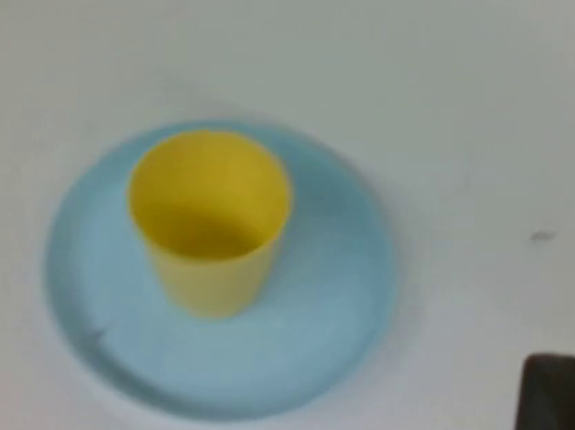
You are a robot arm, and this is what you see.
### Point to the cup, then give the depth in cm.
[210, 219], 45.2 centimetres

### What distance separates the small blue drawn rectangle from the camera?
Small blue drawn rectangle not found.

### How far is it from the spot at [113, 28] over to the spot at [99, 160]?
Approx. 10.4 centimetres.

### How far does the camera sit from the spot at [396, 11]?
Approx. 56.1 centimetres.

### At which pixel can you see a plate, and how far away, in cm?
[331, 306], 45.1 centimetres

